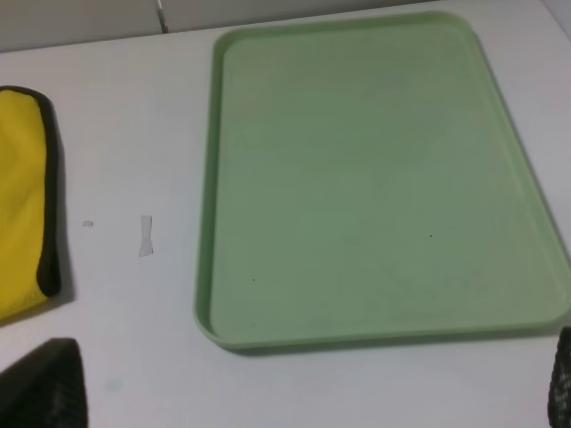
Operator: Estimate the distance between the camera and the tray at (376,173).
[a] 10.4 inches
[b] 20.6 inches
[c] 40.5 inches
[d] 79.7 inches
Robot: [b]
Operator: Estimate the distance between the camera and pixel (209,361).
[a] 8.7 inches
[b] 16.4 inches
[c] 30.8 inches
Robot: [b]
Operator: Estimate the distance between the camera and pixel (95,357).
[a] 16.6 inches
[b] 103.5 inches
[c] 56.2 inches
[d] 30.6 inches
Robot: [a]
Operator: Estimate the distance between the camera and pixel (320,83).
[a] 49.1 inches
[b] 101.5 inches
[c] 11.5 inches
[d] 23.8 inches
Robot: [d]
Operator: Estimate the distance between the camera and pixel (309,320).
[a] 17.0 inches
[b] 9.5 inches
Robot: [a]
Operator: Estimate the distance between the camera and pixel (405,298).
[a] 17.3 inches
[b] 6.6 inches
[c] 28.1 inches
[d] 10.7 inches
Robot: [a]
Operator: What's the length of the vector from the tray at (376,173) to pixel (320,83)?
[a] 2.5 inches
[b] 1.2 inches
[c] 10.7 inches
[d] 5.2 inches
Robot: [d]
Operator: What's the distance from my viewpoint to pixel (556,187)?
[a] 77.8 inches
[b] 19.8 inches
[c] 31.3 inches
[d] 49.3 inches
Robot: [b]
